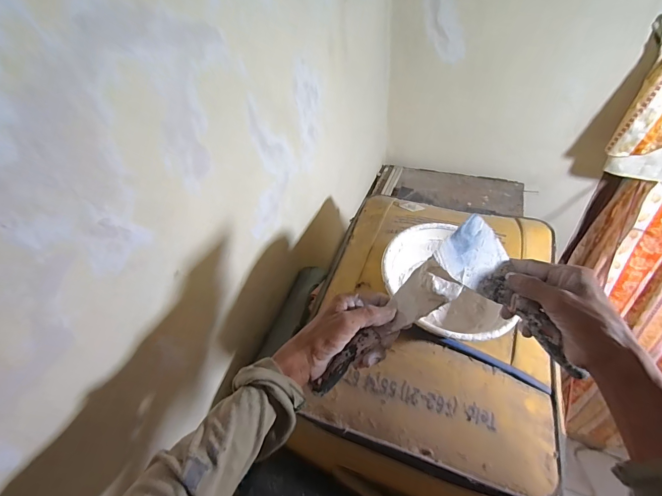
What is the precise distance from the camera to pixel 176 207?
43.7 centimetres

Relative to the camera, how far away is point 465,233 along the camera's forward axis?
409mm

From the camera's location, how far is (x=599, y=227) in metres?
1.252

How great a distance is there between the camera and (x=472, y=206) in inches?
47.08

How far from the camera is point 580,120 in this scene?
112.4cm

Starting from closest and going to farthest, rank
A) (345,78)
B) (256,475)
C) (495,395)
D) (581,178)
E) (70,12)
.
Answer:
(70,12)
(495,395)
(256,475)
(345,78)
(581,178)

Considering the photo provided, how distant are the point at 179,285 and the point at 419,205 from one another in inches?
20.56

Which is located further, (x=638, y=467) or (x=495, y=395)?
(x=495, y=395)

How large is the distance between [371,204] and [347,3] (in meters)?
0.472

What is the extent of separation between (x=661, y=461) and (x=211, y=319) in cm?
53.6

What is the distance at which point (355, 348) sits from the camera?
0.396 m

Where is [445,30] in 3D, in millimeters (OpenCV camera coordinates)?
(356, -673, 1098)

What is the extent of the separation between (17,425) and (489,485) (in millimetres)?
517

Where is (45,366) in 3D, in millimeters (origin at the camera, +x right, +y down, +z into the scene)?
(-269, 112, 333)

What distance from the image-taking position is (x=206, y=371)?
1.909 ft

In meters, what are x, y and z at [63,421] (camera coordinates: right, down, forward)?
(-0.275, 0.178, 0.364)

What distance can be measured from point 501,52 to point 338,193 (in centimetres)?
68.9

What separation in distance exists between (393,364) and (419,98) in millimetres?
1037

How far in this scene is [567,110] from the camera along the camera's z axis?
1.130 m

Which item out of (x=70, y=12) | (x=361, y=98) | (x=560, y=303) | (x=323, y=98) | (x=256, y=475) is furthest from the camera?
(x=361, y=98)

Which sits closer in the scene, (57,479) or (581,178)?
(57,479)

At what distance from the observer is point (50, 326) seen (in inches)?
12.85

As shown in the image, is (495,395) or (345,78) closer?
(495,395)
